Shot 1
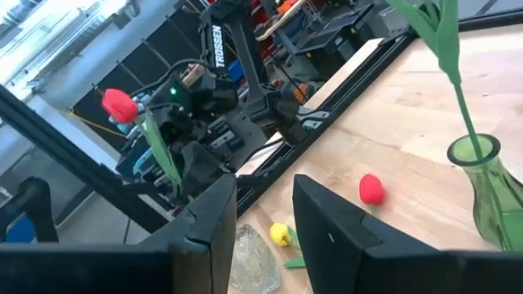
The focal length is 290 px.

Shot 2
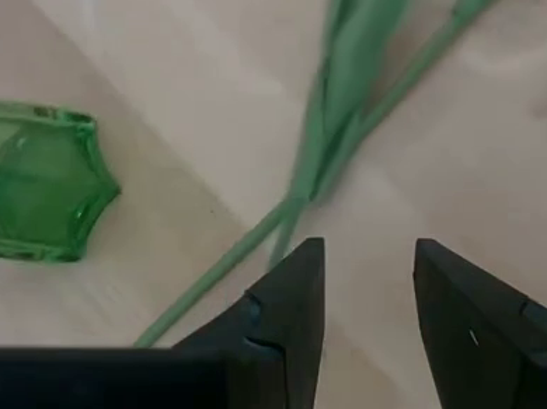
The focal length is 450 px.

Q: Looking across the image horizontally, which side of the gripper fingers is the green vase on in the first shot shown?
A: Right
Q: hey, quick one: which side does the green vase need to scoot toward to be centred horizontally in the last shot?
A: Right
